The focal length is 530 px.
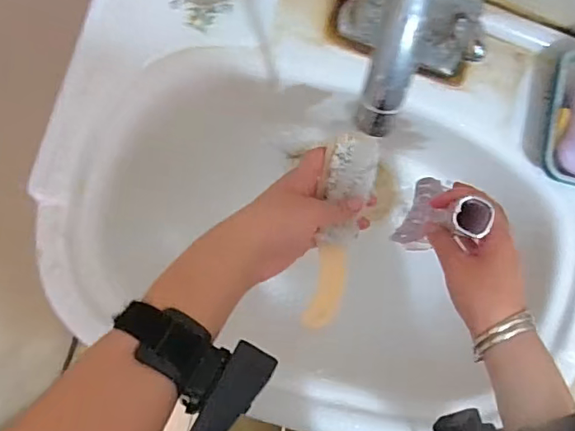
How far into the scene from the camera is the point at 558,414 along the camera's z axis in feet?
1.07

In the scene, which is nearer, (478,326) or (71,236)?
(478,326)

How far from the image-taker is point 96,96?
51.2 centimetres

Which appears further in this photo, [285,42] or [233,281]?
[285,42]

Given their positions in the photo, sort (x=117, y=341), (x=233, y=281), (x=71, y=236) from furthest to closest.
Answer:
(x=71, y=236)
(x=233, y=281)
(x=117, y=341)

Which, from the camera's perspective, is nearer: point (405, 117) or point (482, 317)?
point (482, 317)

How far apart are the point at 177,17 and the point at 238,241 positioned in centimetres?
26.9

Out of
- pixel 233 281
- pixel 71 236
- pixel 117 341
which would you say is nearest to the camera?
pixel 117 341

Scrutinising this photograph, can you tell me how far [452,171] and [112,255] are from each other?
0.40m

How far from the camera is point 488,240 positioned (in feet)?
1.29

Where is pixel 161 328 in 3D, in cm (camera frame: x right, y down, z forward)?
(-7.4, 6.8, 32.6)

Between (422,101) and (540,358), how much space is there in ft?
0.90

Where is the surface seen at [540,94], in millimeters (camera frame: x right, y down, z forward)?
(261, -125, 514)

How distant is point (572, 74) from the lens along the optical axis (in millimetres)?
485

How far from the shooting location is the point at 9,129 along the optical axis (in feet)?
2.57

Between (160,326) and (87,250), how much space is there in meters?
0.22

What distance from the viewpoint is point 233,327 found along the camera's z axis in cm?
53.2

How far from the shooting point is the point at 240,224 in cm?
37.4

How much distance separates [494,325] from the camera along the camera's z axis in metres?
0.37

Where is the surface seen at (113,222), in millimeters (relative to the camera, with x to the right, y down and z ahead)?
(-163, 6, 522)

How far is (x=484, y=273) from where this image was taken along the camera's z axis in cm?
38.7

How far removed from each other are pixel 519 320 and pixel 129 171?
376 mm

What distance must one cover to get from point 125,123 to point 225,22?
13.5 centimetres
